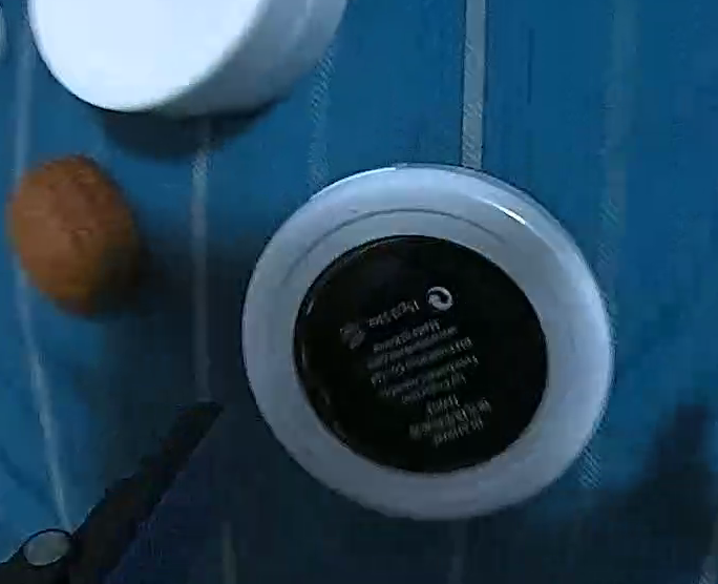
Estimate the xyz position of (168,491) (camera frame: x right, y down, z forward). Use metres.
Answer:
(-0.029, 0.029, 0.089)

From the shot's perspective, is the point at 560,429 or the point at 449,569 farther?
the point at 449,569

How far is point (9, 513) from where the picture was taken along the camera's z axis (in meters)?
0.186

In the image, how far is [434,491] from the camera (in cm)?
11.6

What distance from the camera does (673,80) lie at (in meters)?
0.104

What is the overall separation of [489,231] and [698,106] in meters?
0.047

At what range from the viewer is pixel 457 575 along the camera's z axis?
13.9cm

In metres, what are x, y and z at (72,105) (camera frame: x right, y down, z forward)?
(-0.072, -0.043, 0.144)

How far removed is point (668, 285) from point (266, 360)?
0.077 metres

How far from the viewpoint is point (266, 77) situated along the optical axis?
0.117 m

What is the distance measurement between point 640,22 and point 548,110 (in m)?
0.024

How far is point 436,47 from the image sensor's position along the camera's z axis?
116 millimetres

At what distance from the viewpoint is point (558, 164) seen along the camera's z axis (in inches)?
4.47

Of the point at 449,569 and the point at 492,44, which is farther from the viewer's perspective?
the point at 449,569

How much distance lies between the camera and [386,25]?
118 millimetres

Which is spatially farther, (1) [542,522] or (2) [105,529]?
(1) [542,522]

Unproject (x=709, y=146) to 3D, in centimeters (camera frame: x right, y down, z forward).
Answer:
(6.4, -2.6, 10.4)

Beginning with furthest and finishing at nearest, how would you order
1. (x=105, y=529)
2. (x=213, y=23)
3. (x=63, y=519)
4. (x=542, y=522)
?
(x=63, y=519), (x=542, y=522), (x=213, y=23), (x=105, y=529)

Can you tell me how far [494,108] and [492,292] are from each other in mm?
36

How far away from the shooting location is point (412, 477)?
116 mm

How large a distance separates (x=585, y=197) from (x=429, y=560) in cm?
8.8

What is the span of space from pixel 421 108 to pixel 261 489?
0.309 ft

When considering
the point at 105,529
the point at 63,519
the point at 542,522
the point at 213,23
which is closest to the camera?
the point at 105,529
